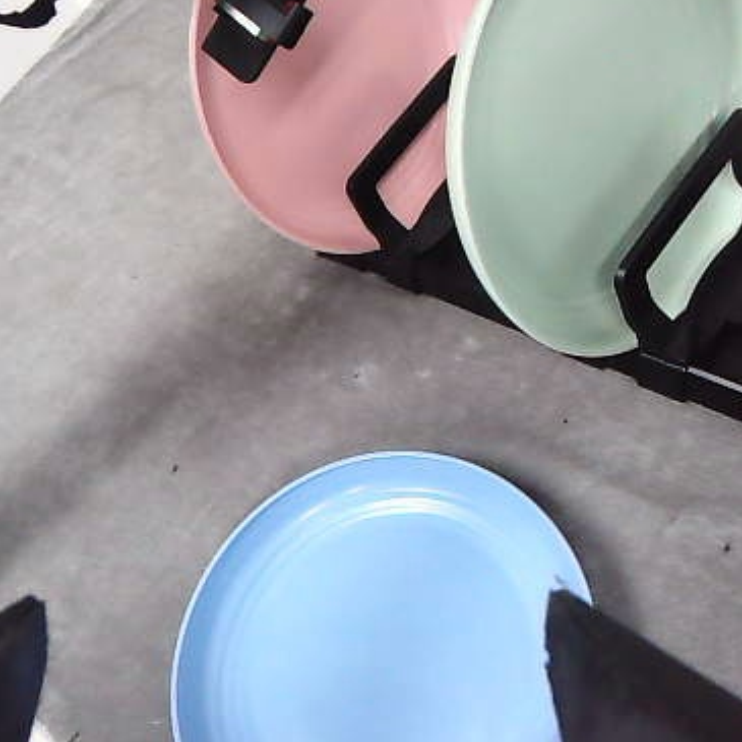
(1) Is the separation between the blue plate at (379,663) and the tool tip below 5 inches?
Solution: No.
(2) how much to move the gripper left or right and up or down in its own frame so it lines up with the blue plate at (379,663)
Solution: 1.6 inches to the right / 7.6 inches down.
